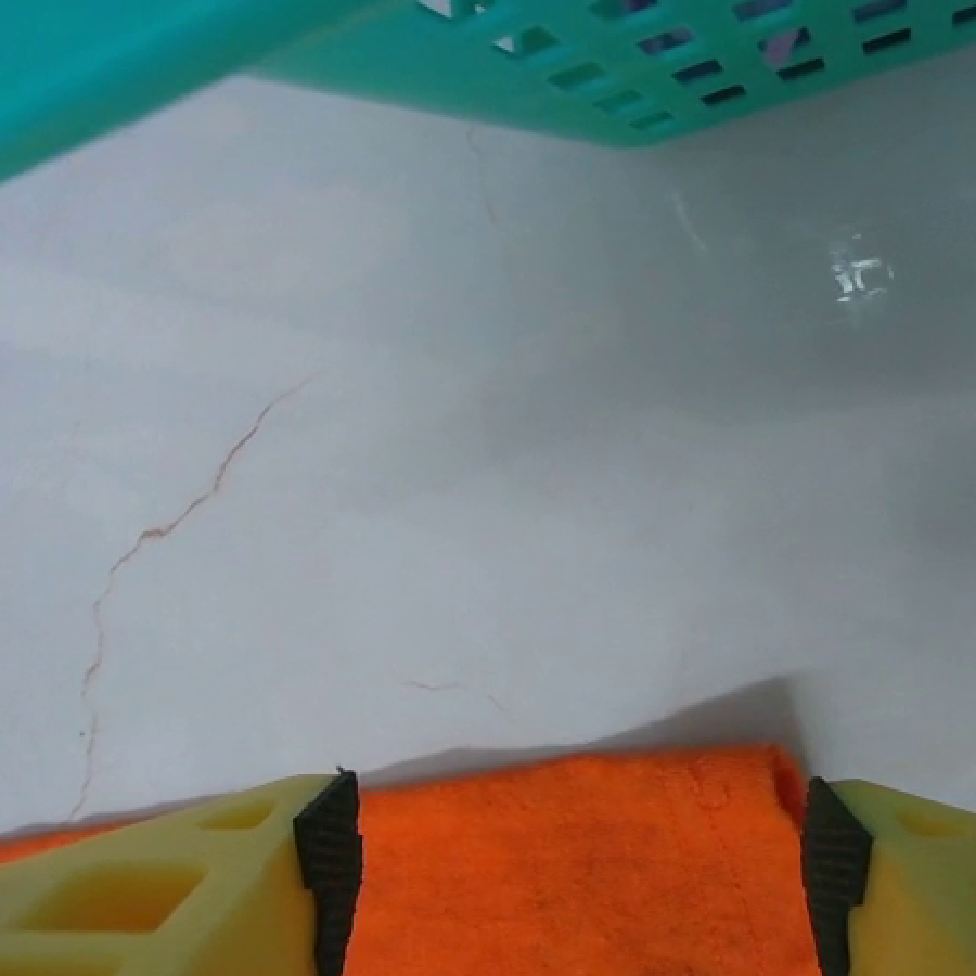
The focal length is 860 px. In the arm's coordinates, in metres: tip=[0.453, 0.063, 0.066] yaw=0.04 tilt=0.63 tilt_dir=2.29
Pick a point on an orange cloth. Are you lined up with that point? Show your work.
Orange cloth: pixel (610, 894)
Where the gripper would land if lowered vertically: (709, 722)
Offset right in the image ≈ -0.017 m
Offset up in the image ≈ -0.032 m
Image right, in the arm's axes = (cos(yaw), sin(yaw)) = (cos(0.04), sin(0.04)) = (0.999, 0.040)
Image up, in the arm's axes = (-sin(yaw), cos(yaw)) = (-0.040, 0.999)
Move = offset right · image right + offset up · image up = -0.017 · (0.999, 0.040) + (-0.032) · (-0.040, 0.999) = (-0.016, -0.033) m
New position = tip + move = (0.453, 0.063) + (-0.016, -0.033) = (0.437, 0.030) m
Length of the move = √((-0.016)² + (-0.033)²) = 0.037 m
Lined up (within 0.02 m)? 0.037 ≥ 0.02, so no
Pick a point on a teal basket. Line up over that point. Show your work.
Teal basket: pixel (562, 48)
Where the gripper would land if lowered vertically: (709, 722)
Offset right in the image ≈ -0.002 m
Offset up in the image ≈ 0.085 m
Image right, in the arm's axes = (cos(yaw), sin(yaw)) = (cos(0.04), sin(0.04)) = (0.999, 0.040)
Image up, in the arm's axes = (-sin(yaw), cos(yaw)) = (-0.040, 0.999)
Move = offset right · image right + offset up · image up = -0.002 · (0.999, 0.040) + 0.085 · (-0.040, 0.999) = (-0.005, 0.085) m
New position = tip + move = (0.453, 0.063) + (-0.005, 0.085) = (0.448, 0.148) m
Length of the move = √((-0.005)² + 0.085²) = 0.085 m
Already lined up (within 0.02 m)? 0.085 ≥ 0.02, so no
